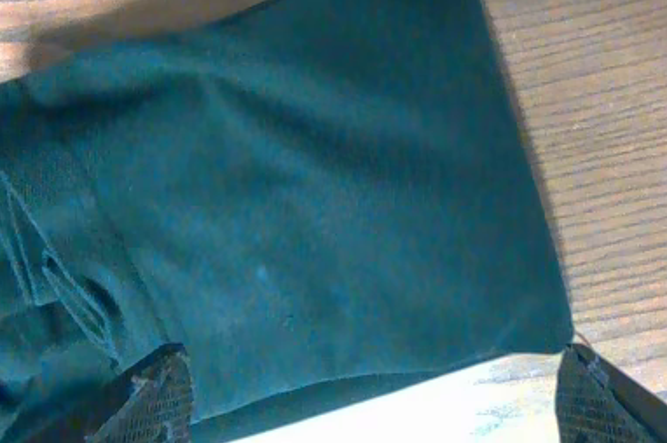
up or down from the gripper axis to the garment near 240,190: Down
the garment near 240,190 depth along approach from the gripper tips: 12.7 cm
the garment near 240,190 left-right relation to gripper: Left
